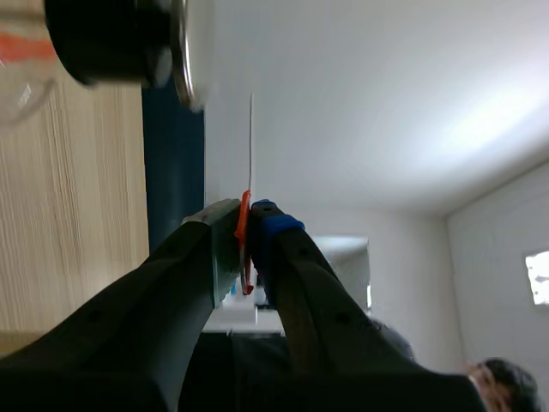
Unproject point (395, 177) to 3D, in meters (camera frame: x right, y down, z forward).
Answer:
(0.772, -0.180, 2.244)

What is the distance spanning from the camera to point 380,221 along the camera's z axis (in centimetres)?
286.5

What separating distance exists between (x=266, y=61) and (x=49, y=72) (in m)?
1.113

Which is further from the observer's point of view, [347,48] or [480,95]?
[480,95]

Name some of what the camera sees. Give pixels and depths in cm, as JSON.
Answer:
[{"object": "paddle", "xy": [250, 142], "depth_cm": 186.7}, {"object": "cap", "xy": [184, 51], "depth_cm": 9.8}]

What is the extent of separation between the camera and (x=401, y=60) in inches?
49.78

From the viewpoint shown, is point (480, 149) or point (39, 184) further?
point (480, 149)

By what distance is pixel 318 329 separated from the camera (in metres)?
0.063

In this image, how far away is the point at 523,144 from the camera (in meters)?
1.784

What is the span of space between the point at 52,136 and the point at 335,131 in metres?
1.589

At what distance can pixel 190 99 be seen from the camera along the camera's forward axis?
11.4cm

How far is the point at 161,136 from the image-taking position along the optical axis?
531 mm

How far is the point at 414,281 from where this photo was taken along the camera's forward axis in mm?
2727

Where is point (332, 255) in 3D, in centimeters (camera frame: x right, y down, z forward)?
(46.2, 44.8, 294.4)

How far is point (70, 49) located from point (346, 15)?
115.9 centimetres

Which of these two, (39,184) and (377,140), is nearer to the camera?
(39,184)

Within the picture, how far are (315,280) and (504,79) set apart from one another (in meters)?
1.638

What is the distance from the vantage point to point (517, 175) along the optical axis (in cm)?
212.5
